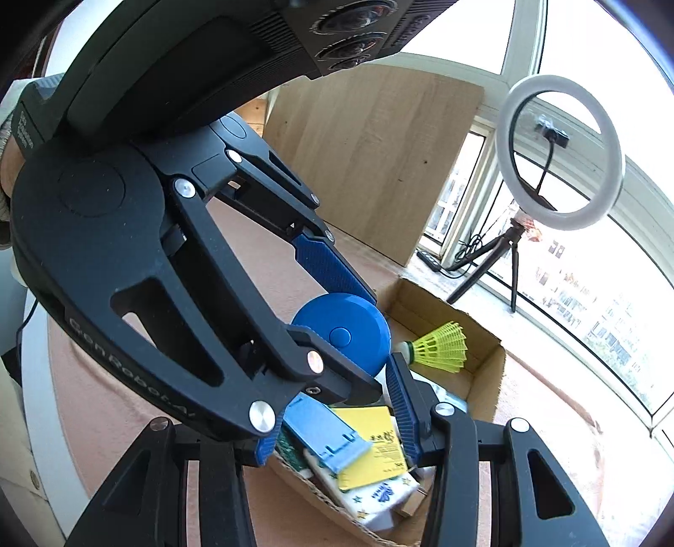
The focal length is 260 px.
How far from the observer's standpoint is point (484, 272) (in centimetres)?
39.7

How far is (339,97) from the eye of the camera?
1.616ft

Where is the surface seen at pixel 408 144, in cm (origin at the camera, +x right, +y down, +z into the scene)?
(13.7, -28.5, 43.5)

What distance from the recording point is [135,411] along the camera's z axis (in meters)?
0.14

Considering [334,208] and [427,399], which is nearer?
[427,399]

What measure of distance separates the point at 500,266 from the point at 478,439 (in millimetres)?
548

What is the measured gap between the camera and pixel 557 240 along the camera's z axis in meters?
0.42

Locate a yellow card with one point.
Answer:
(371, 446)

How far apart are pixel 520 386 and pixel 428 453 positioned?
28.8cm

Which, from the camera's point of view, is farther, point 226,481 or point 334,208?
point 334,208

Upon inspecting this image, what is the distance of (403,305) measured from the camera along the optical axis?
0.32m

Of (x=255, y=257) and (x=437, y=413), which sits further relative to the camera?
(x=255, y=257)

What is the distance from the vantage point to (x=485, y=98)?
0.34 m

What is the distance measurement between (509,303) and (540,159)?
0.29 metres

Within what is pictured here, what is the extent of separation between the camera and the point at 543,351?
0.32 metres

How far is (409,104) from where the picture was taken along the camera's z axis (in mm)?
411

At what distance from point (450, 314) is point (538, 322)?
284 millimetres

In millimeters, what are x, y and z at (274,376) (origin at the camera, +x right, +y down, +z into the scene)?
(-17, 23, 66)
